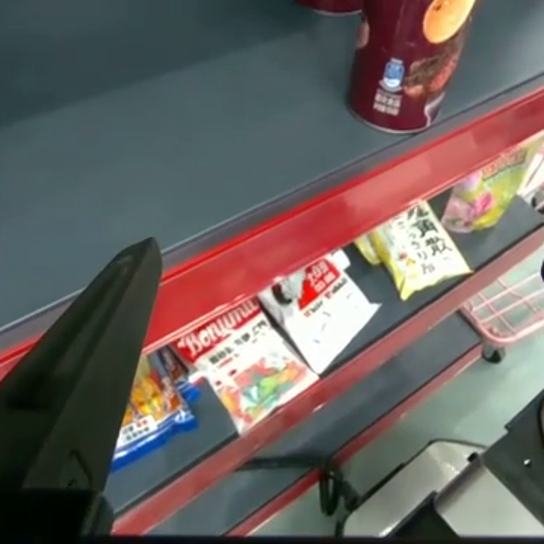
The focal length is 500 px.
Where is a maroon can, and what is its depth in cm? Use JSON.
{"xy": [414, 29], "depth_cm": 27.1}
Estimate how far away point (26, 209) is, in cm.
26.4
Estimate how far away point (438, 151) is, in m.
0.332
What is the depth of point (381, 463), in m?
1.074
